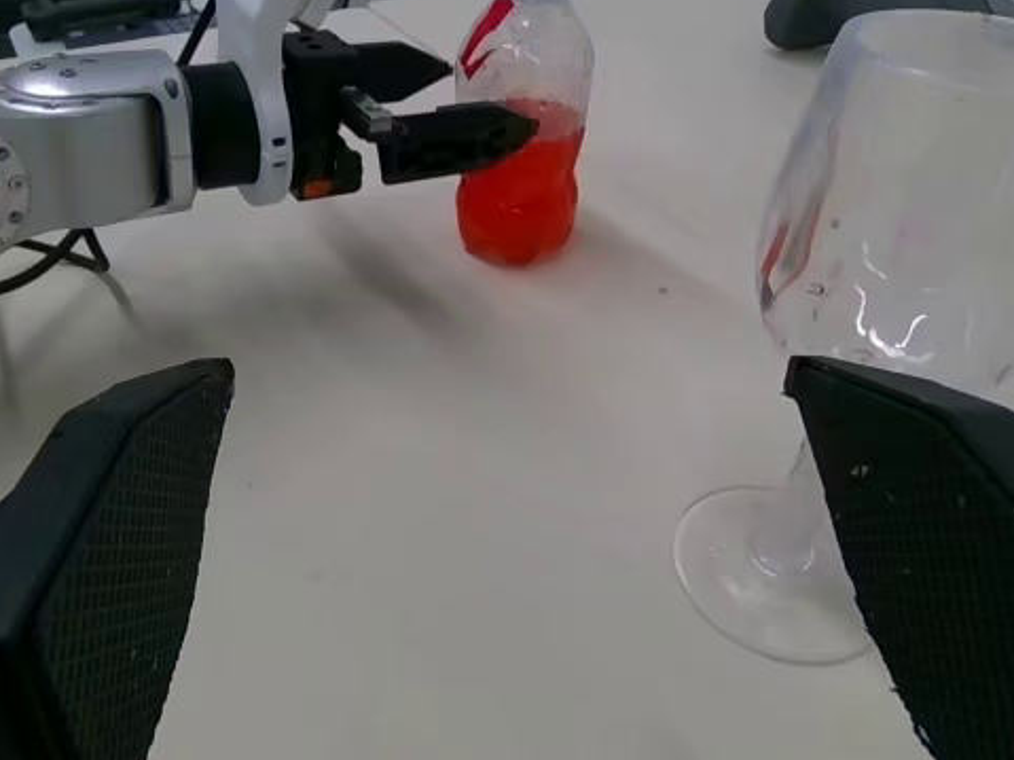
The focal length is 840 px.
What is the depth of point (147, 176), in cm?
30.5
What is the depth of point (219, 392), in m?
0.098
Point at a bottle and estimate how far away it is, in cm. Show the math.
Position in the image: (526, 60)
Endpoints: (458, 95), (587, 95)
Size in the image = 587 - 458 = 129 px
Physical size: about 5.7 cm
Distance = focal length * physical size / size in the image = 840 * 5.7 / 129 = 37.1 cm
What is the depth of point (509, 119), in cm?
35.1
